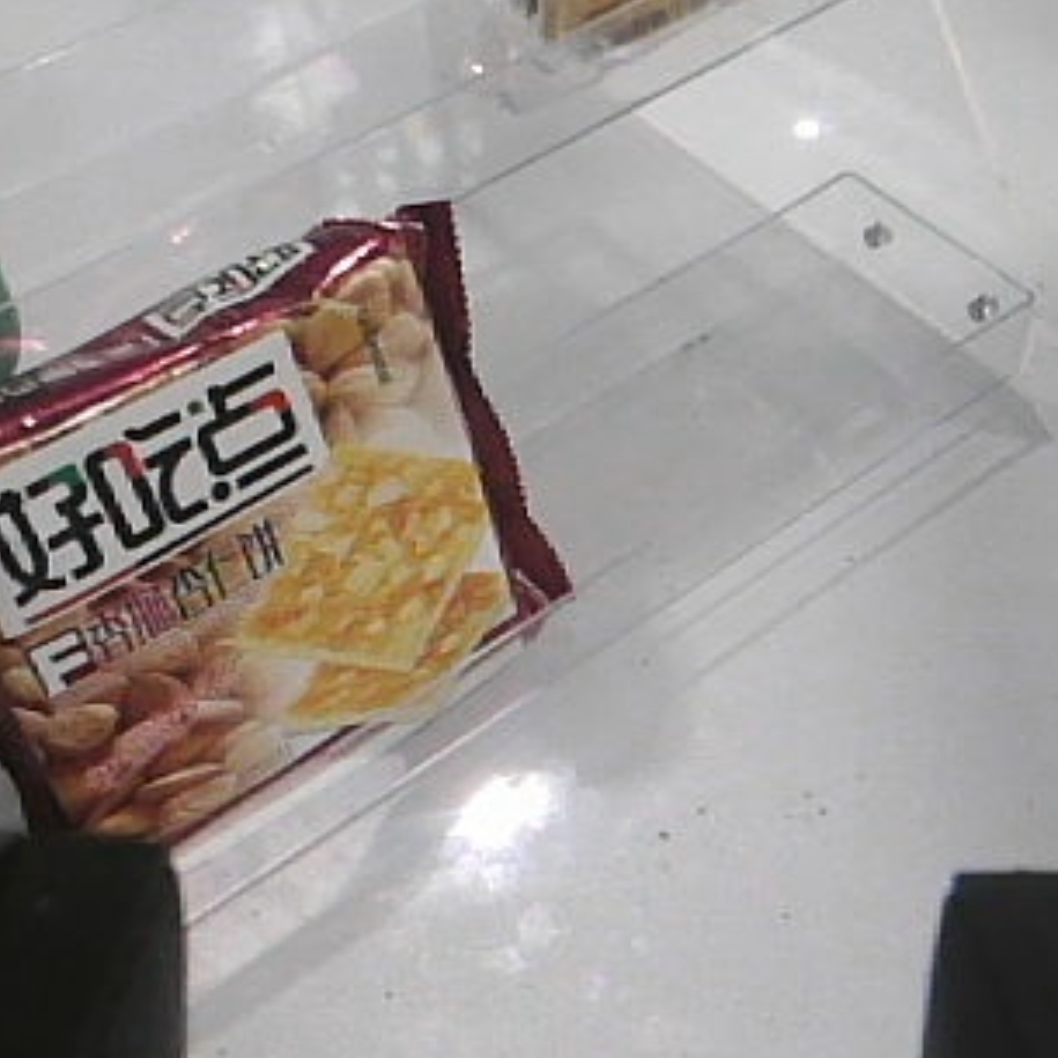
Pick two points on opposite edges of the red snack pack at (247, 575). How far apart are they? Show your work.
Physical size ~ 11.1 cm
Endpoints: (119, 327), (332, 740)
Apparent size = sqrt((332 - 119)**2 + (740 - 327)**2) = 465 px
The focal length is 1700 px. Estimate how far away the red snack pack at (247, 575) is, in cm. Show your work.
Distance from the camera = focal length * physical size / apparent size = 1700 * 11.1 / 465 = 40.6 cm
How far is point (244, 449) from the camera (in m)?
0.364
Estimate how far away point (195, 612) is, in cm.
37.1
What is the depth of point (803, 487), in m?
0.494
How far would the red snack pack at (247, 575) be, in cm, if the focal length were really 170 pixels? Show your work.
Distance from the camera = focal length * physical size / apparent size = 170 * 11.1 / 465 = 4.1 cm
